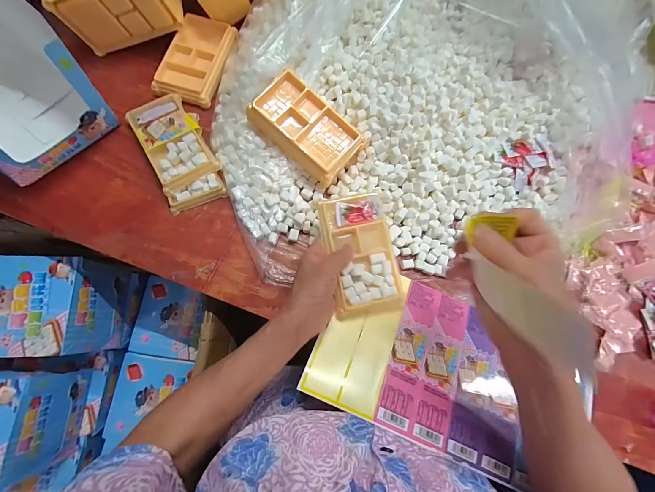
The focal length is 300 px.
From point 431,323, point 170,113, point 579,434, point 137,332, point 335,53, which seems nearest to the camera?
point 579,434

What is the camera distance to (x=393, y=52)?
0.450m

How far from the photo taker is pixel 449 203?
0.421 meters

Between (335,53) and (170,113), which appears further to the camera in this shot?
(335,53)

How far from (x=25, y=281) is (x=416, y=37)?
69.1cm

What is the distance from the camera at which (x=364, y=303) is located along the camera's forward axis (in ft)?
1.135

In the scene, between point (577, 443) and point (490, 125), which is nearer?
point (577, 443)

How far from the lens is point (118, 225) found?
40.0cm

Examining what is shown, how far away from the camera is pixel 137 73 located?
46.8cm

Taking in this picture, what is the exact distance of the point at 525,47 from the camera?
0.505 m

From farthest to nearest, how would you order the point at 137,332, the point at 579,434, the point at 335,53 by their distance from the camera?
the point at 137,332, the point at 335,53, the point at 579,434

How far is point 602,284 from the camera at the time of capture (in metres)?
0.404

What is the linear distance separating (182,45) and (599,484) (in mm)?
679

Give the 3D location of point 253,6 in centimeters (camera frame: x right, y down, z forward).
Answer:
(-11.2, -36.5, 46.1)

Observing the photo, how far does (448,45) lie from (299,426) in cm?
58.1

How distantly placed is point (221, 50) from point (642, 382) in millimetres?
733

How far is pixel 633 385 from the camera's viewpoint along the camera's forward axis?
1.246ft

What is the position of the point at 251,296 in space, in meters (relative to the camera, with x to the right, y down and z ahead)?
(-0.096, 0.065, 0.385)

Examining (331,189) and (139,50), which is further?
(139,50)

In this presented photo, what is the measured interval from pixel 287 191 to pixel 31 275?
15.98 inches

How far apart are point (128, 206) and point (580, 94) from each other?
67.6 centimetres

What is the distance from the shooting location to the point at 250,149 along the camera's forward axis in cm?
40.5

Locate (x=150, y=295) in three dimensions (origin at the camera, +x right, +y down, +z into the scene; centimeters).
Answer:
(-35.0, 9.9, 60.4)
